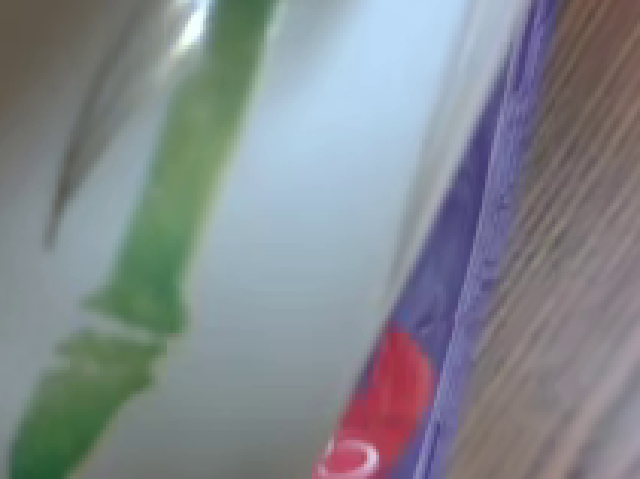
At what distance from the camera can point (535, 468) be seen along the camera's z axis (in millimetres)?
256

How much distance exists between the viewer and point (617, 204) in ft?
0.796

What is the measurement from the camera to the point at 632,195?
24.3 cm

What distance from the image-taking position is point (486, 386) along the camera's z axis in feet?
0.816

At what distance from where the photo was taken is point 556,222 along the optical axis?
0.241 metres

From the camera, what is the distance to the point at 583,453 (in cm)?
25.7
